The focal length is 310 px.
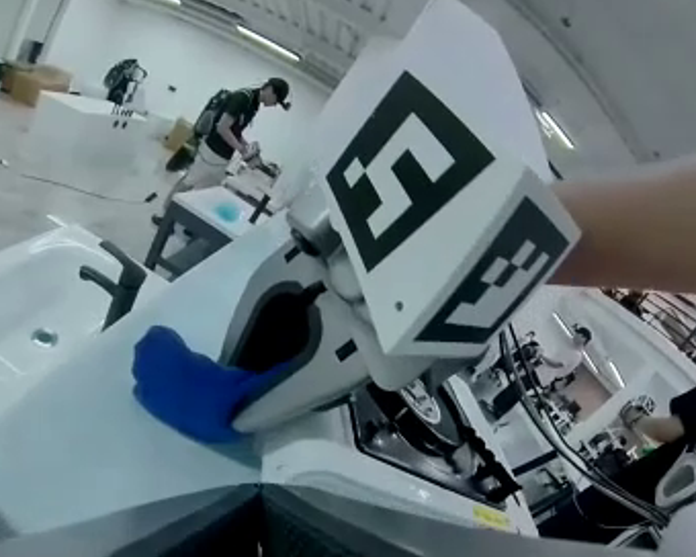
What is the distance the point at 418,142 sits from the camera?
0.104m

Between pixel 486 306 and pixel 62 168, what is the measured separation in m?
3.776

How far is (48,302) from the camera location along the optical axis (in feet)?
1.651

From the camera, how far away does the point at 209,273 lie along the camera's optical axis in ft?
1.278

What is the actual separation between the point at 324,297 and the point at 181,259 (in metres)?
1.606

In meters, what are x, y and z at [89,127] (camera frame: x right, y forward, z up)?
(-2.623, 2.501, 1.811)

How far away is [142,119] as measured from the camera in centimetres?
352.0

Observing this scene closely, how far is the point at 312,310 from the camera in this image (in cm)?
15.9

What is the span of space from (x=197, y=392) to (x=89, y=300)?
2.270 ft

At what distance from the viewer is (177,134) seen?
5.346 metres

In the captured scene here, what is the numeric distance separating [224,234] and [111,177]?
2721 millimetres

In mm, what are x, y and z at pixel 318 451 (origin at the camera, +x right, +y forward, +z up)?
(-13, 160, -99)

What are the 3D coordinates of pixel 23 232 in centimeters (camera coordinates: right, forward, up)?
(-204.3, 132.3, 42.4)

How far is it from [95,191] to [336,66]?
413.0 cm

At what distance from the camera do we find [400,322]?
0.323 ft

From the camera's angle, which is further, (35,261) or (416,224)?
(35,261)

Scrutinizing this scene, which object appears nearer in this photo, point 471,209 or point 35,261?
point 471,209

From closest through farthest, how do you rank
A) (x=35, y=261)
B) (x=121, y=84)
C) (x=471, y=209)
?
(x=471, y=209), (x=35, y=261), (x=121, y=84)

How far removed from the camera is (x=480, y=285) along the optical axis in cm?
10.6

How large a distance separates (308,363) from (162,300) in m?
0.214

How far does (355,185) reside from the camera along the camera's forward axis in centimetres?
12.3

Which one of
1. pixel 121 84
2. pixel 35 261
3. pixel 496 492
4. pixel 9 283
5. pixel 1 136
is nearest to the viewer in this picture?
pixel 496 492

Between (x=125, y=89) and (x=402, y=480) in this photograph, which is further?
(x=125, y=89)
